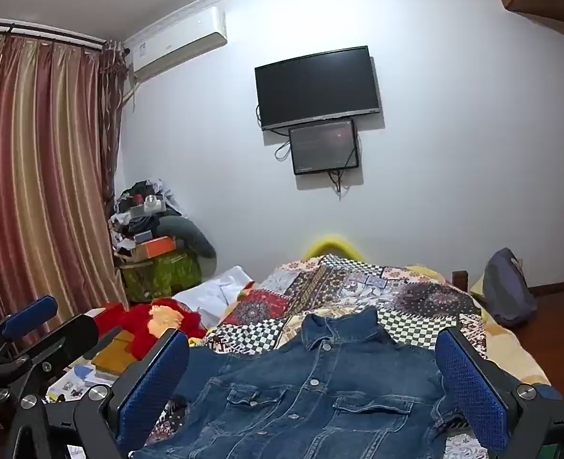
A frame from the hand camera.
* **farther from camera (the spot at pixel column 162, row 206 vs the spot at pixel column 431, row 144):** the spot at pixel column 162, row 206
* **the spot at pixel column 324, row 25 compared to the spot at pixel column 413, row 429, nearer:** the spot at pixel column 413, row 429
* **larger camera distance the grey backpack @ column 509, row 288 or the spot at pixel column 395, row 75:** the spot at pixel column 395, row 75
* **the spot at pixel column 268, row 228 distance to camera:** 2.0 meters
* **the spot at pixel column 351, row 194 depth from viewpoint:** 1.8 meters
